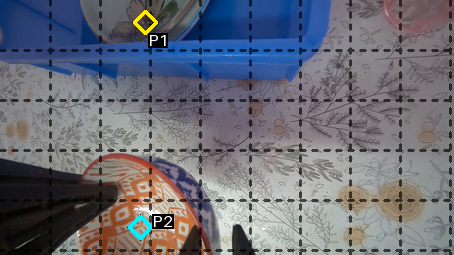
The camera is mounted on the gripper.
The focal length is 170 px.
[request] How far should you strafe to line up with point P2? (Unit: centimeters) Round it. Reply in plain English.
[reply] 7 cm to the left or so.
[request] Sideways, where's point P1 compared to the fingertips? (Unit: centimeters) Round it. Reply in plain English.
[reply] Estimate: 9 cm to the left.
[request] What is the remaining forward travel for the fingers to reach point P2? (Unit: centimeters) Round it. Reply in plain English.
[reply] Roughly 4 cm ahead of the tips.
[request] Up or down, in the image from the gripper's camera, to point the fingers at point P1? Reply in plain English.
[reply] Looks like up.
